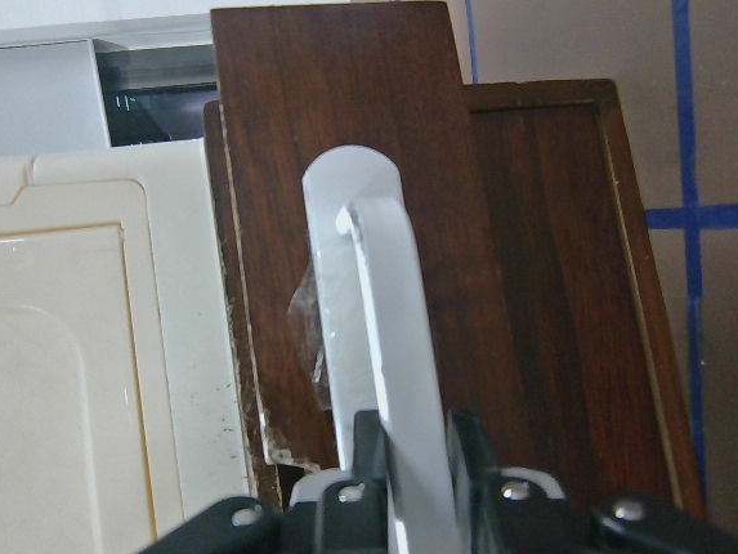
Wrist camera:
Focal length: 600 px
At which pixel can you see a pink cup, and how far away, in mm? No pink cup in this image
How far is pixel x=141, y=316 from pixel x=457, y=188? A rough figure will do. About 151 mm
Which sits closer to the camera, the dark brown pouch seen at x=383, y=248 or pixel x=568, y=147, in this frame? No dark brown pouch in this image
At which pixel can you see a white bar handle, and how far away, in mm? x=384, y=315, 149 mm
